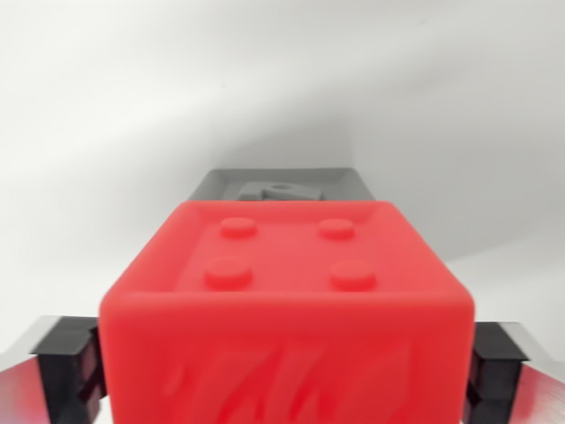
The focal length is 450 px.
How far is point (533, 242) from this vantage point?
0.171m

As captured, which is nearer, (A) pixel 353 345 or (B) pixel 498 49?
(A) pixel 353 345

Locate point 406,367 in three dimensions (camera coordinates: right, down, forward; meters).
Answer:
(0.017, 0.023, 0.067)

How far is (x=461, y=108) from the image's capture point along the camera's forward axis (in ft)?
0.513

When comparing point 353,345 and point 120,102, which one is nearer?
point 353,345

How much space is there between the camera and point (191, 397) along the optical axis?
0.068m

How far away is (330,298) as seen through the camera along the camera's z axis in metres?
0.065

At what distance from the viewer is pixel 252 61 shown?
152 mm

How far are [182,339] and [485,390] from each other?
0.062m

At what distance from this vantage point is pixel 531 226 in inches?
6.66

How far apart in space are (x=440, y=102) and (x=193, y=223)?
0.342 feet

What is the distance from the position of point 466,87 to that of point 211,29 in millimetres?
89

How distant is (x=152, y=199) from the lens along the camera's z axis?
0.167m

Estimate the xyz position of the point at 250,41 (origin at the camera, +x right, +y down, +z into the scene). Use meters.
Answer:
(-0.013, -0.058, 0.151)

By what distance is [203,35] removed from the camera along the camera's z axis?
0.493 feet

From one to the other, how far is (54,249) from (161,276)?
12.4 centimetres

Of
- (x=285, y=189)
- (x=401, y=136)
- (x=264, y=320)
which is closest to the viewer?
(x=264, y=320)

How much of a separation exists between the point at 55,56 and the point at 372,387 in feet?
0.485

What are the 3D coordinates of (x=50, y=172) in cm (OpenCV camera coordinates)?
(-8.7, -1.5, 16.4)

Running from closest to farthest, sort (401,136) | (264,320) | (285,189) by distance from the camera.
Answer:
(264,320) → (285,189) → (401,136)

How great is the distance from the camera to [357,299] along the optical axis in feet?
0.215

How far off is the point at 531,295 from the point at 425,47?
105 millimetres

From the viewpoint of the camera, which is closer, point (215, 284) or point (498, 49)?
point (215, 284)
